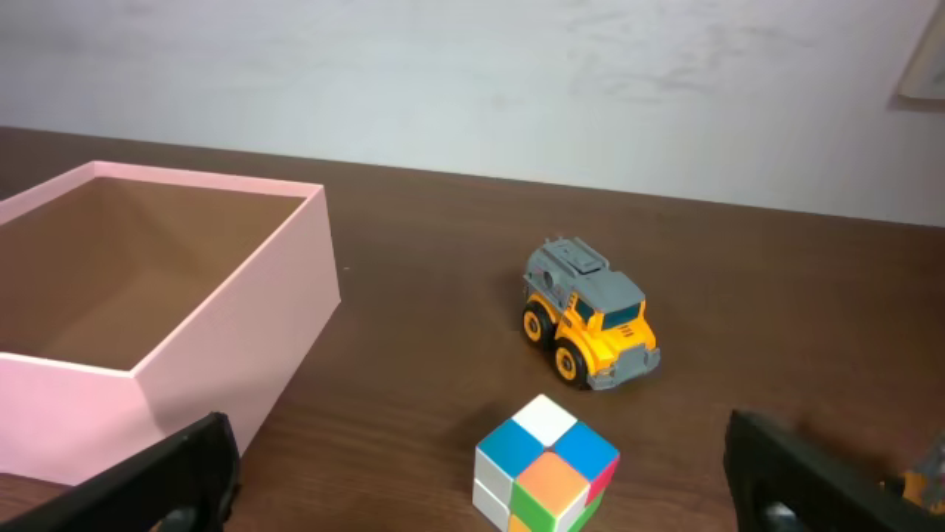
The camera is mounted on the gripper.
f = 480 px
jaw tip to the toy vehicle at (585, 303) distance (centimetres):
22.5
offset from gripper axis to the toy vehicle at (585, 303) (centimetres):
right by 7.4, down by 7.9
